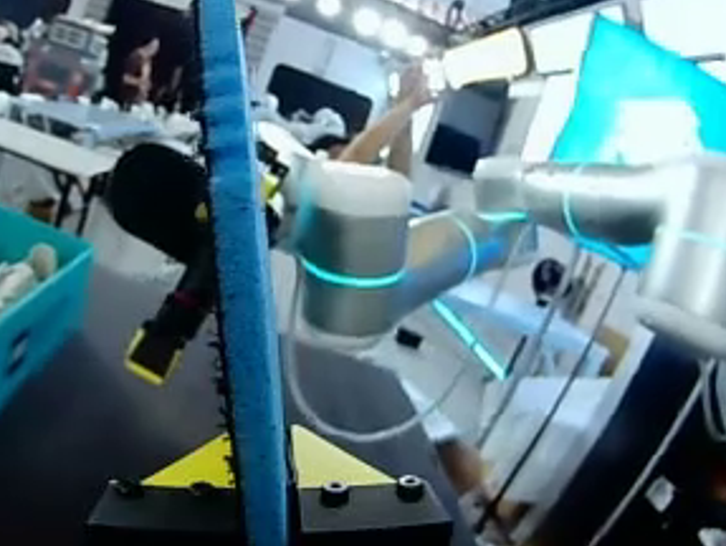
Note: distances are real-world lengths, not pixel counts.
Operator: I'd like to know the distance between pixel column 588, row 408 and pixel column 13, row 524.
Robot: 219.0 cm
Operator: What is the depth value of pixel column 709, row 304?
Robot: 41.7 cm
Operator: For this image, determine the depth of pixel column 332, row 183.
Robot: 47.9 cm
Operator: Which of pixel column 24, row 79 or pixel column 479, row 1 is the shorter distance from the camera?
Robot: Pixel column 24, row 79
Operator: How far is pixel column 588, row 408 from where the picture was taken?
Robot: 211.3 cm
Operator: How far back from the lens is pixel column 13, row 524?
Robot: 36.9 cm
